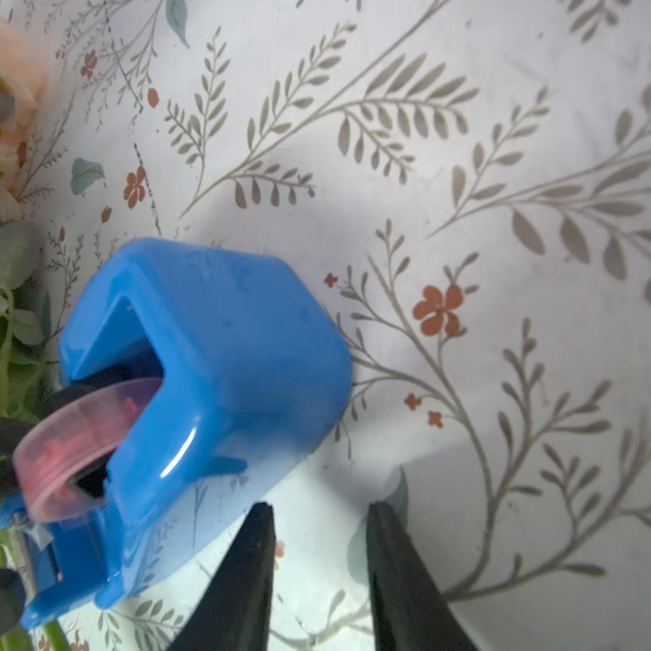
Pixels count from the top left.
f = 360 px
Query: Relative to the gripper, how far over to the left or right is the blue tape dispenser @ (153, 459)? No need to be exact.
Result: 3 cm left
